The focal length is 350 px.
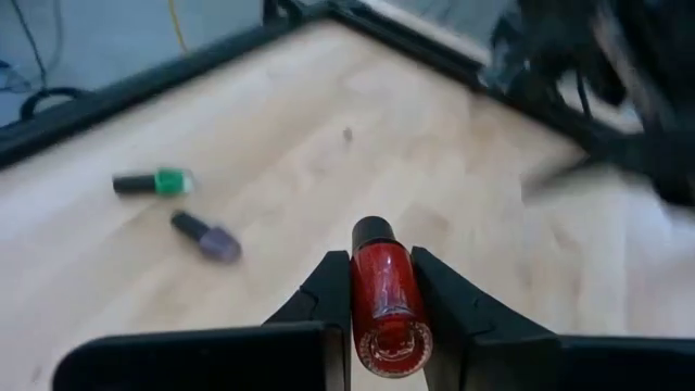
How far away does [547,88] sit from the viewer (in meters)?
0.54

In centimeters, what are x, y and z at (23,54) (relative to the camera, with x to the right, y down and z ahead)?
(-153.2, -67.7, 163.4)

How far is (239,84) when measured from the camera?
1.433 feet

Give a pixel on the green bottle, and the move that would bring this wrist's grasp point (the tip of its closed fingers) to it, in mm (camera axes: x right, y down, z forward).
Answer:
[154, 181], offset (-180, -34, 195)

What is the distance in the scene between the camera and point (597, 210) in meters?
0.43

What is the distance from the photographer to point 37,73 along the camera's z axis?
1580 millimetres

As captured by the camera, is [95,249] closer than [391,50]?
Yes

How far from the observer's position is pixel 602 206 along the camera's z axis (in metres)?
0.44

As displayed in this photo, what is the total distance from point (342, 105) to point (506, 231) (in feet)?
0.82

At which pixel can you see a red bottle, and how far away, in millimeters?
(382,299), 76 millimeters

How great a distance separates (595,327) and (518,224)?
0.391 ft

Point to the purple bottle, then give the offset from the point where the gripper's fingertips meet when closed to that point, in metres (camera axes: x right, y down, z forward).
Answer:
(206,236), offset (-0.124, 0.010, 0.169)

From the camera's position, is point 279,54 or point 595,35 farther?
point 279,54

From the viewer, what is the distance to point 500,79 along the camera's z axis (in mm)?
550

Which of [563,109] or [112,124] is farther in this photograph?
[563,109]

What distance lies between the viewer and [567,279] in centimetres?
35.1

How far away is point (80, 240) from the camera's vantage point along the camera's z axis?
10.64 inches

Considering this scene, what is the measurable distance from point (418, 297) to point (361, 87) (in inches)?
17.62

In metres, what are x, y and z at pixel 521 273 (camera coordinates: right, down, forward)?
(0.169, 0.073, 0.345)

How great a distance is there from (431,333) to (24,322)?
0.922 feet
